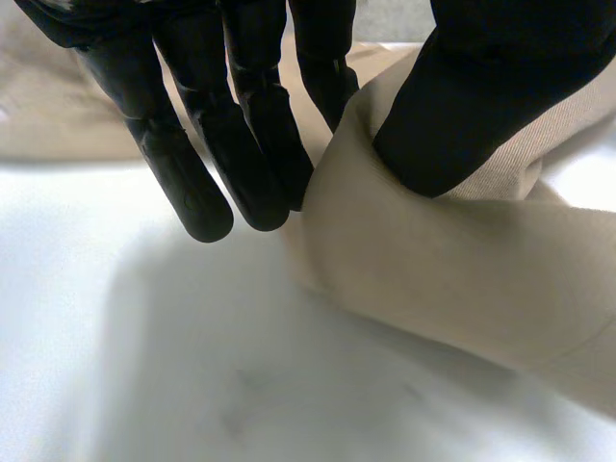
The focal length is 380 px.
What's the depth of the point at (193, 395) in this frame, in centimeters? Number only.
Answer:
20
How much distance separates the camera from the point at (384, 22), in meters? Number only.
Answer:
0.69
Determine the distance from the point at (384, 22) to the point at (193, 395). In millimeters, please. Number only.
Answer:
707
